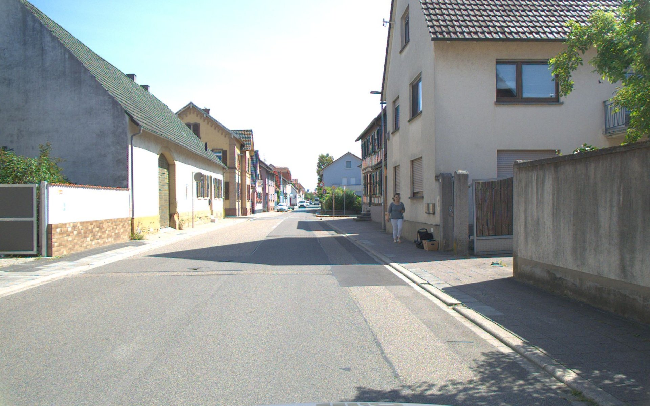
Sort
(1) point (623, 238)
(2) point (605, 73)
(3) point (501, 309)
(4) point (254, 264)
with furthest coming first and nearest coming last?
(4) point (254, 264) > (3) point (501, 309) > (1) point (623, 238) > (2) point (605, 73)

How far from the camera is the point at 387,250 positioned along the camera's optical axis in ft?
53.1

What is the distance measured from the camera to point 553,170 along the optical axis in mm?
8684

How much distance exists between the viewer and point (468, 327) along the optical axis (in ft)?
21.9

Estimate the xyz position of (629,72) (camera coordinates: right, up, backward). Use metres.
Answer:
(2.83, 1.14, -5.17)

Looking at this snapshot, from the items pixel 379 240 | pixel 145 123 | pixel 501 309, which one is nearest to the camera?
pixel 501 309

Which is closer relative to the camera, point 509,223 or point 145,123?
point 509,223

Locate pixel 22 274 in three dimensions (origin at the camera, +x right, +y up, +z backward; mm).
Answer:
(-6715, -1558, -11930)

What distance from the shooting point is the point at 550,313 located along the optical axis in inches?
279

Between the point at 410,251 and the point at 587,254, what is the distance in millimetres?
8329

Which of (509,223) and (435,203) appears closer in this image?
(509,223)

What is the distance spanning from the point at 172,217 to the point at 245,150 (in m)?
35.7

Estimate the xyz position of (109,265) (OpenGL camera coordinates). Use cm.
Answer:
(-565, -159, -1398)

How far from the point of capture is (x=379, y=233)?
2438 cm

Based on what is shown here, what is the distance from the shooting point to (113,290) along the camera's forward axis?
9.80 m

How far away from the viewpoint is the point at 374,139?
3711cm

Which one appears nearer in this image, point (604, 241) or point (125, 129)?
point (604, 241)

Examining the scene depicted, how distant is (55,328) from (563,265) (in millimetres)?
7198

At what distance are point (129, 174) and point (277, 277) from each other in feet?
42.1

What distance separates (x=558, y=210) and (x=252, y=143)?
63.8m

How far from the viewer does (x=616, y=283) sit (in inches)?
276

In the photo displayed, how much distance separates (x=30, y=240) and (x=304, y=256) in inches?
290

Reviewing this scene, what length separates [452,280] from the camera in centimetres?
1010
